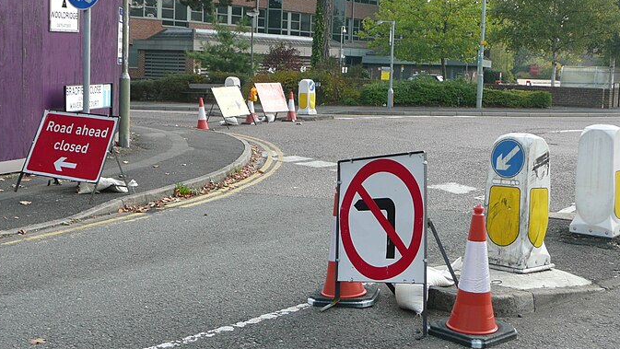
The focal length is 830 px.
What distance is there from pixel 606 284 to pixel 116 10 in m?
11.4

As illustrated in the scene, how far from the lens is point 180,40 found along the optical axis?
52.1m

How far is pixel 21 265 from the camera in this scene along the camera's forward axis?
24.4ft

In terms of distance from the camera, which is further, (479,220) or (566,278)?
(566,278)

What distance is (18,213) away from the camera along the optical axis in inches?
379

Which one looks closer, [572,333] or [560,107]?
[572,333]

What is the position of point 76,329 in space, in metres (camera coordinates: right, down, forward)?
(-1.58, 1.05, 5.61)

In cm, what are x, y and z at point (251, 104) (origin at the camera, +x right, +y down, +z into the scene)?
(-177, -213, 2523)

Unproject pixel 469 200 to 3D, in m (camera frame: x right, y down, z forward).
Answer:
(2.21, 0.36, 11.47)

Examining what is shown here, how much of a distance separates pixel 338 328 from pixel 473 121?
22940 millimetres

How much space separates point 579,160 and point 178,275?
4.49 metres

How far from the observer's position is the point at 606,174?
863 cm

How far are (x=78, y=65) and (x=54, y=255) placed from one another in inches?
261

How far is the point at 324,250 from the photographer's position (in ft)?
26.9

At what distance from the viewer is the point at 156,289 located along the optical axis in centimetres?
665

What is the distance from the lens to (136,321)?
580 cm

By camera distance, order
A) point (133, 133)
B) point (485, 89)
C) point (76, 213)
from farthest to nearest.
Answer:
point (485, 89)
point (133, 133)
point (76, 213)

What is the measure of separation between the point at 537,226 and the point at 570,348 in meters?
1.79

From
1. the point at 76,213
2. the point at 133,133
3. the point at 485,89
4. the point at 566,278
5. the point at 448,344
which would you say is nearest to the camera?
the point at 448,344

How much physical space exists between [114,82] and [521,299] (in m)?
11.7

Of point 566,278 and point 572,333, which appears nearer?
point 572,333

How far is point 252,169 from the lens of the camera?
48.0 ft

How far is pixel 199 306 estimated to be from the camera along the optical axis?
6.20m
